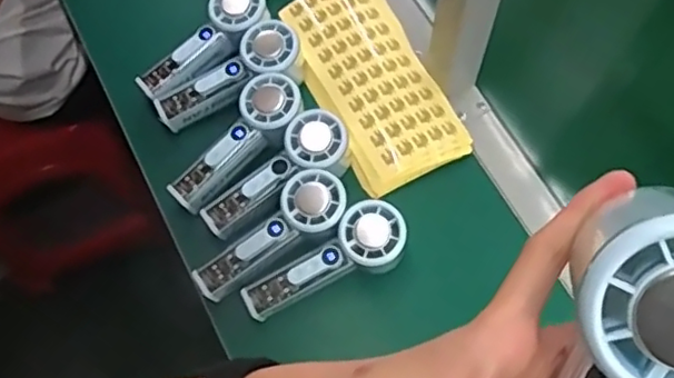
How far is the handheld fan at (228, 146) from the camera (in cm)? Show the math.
Edge pixels: (290, 78), (187, 210)
Actual size ≈ 16.0 cm
Size in pixels = √((290 - 187)² + (210 - 78)²) = 167 px
Focal length ≈ 660 px
Depth = focal length × actual size / size in pixels = 660 × 16.0 / 167 = 63.2 cm
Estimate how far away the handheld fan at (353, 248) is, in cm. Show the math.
Edge pixels: (256, 321), (400, 213)
Actual size ≈ 15.7 cm
Size in pixels = √((400 - 256)² + (321 - 213)²) = 180 px
Depth = focal length × actual size / size in pixels = 660 × 15.7 / 180 = 57.6 cm
